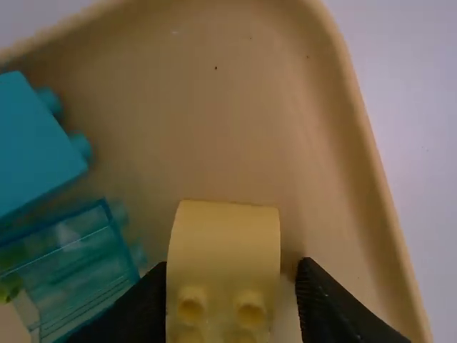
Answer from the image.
Input: Is point (250, 195) nearer than 12 cm to the camera or not? (yes/no)
Output: Yes
Input: Quick one: depth of the opaque teal block at (36, 143)? (in cm)
Output: About 7.0 cm
Input: How far does the camera sit from the pale yellow studded block at (224, 250)? (in cm)
Output: About 7.8 cm
Input: Could you estimate how far point (229, 114) is from the camera? (in cm)
Output: About 8.8 cm
Input: Distance from the pale yellow studded block at (224, 250) to the opaque teal block at (36, 143)? (in cm)
Output: About 5.7 cm
Input: What's the spatial distance between point (35, 152) and point (398, 260)? (in cm)
Output: About 11.7 cm
Input: i need the depth for point (35, 152)
(in cm)
Output: About 7.0 cm
Input: Tell me how far into the scene point (398, 260) sits, measured from the camera. (in cm)
Output: About 9.7 cm
